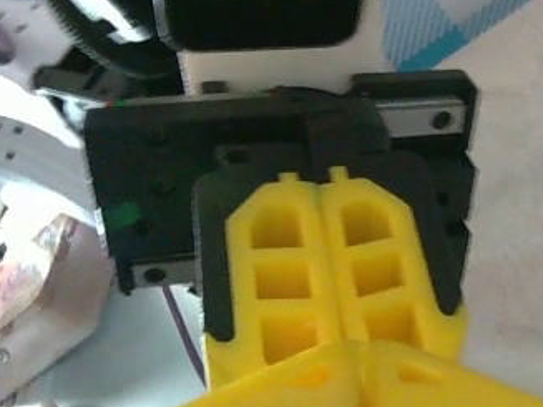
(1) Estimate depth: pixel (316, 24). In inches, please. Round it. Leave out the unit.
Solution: 5
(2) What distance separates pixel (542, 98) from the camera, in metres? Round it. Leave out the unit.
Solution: 0.55
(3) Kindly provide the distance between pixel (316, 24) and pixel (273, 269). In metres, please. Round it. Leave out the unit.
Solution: 0.05
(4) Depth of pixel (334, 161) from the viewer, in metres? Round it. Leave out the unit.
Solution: 0.15
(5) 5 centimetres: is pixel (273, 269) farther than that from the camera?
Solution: yes
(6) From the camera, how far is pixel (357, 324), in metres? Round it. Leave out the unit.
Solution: 0.13
